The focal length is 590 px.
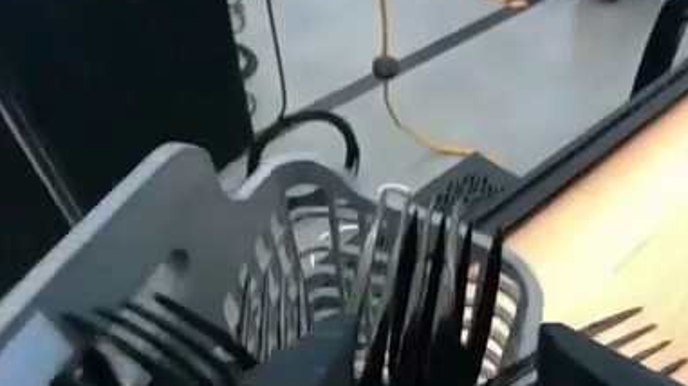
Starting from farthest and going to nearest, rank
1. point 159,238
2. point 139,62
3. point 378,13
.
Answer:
point 378,13, point 139,62, point 159,238

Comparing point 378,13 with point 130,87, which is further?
point 378,13

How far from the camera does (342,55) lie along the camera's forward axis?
6.660 ft

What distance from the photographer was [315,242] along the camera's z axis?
0.186 metres

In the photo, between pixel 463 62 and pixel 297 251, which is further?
pixel 463 62

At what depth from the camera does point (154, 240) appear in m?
0.129

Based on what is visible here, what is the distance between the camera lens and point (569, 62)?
1.916 meters

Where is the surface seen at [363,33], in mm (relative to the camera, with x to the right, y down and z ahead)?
(77, -559, 2125)

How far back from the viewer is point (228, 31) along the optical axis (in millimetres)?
1418

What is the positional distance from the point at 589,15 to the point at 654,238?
2.018 m

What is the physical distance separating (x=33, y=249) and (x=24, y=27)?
1.516 ft

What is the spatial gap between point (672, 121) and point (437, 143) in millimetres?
1239

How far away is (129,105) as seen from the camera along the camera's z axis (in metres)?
1.269

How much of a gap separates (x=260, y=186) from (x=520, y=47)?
1.992 m

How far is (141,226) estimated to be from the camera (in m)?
0.124

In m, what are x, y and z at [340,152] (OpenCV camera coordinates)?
(-0.005, -0.108, 1.620)

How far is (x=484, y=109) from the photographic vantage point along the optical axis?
1769 mm
